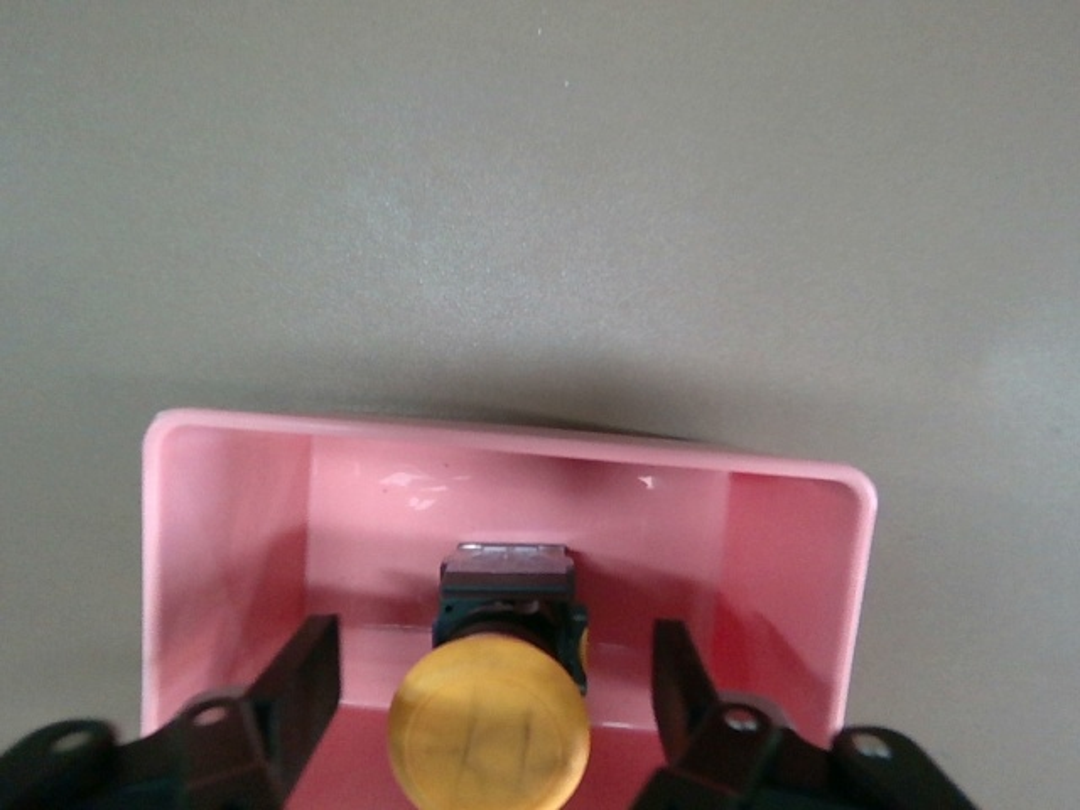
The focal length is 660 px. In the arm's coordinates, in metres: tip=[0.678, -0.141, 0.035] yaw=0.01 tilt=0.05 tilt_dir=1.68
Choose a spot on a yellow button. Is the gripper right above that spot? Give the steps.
Yellow button: at (490, 729)
Where the gripper would land: (501, 645)
Offset right in the image ≈ 0.000 m
Offset up in the image ≈ 0.003 m
Image right, in the arm's axes = (cos(yaw), sin(yaw)) = (cos(0.01), sin(0.01)) = (1.000, 0.010)
Image up, in the arm's axes = (-sin(yaw), cos(yaw)) = (-0.010, 1.000)
Move = offset right × image right + offset up × image up = 0.000 × (1.000, 0.010) + 0.003 × (-0.010, 1.000) = (0.000, 0.003) m
New position = tip + move = (0.678, -0.141) + (0.000, 0.003) = (0.678, -0.138) m
Distance to move = √(0.000² + 0.003²) = 0.003 m
Lined up (within 0.02 m)? 0.003 < 0.02, so yes
